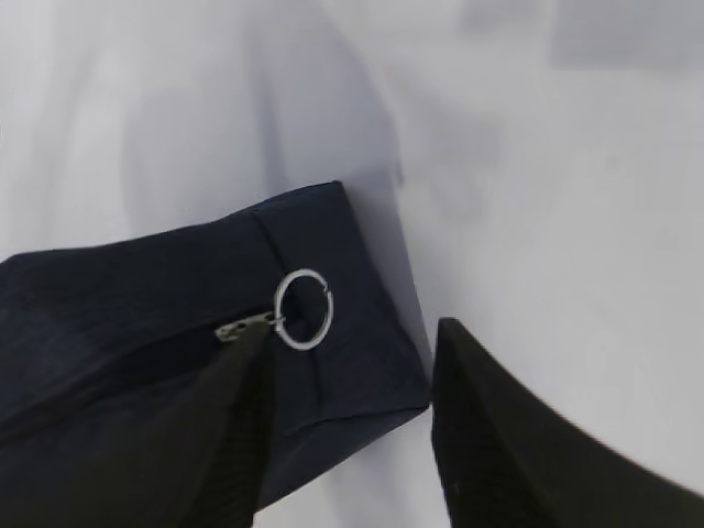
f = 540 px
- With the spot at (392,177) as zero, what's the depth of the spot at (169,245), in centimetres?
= -8.0
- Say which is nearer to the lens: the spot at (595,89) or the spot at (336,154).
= spot at (595,89)
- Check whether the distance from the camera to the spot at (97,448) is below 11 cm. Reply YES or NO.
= NO.
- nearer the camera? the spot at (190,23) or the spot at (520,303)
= spot at (520,303)
